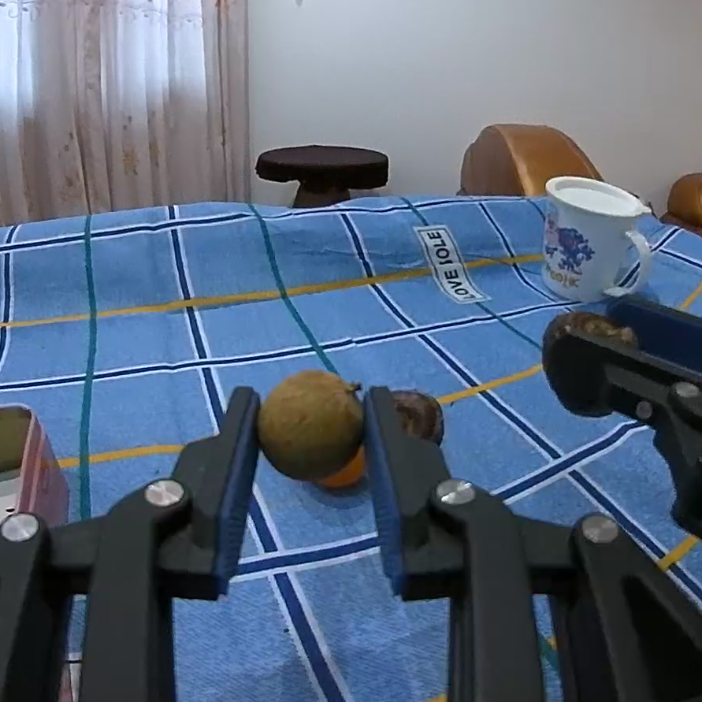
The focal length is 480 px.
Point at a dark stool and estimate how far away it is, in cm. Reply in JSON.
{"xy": [323, 168], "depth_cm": 202.8}
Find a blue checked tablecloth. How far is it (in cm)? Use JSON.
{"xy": [136, 310], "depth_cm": 36.5}
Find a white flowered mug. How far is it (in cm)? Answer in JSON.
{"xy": [593, 239], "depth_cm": 36.8}
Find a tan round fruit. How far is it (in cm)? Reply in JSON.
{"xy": [310, 424], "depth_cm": 10.6}
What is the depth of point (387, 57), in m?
2.302
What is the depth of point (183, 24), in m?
1.839
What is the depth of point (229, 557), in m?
0.072
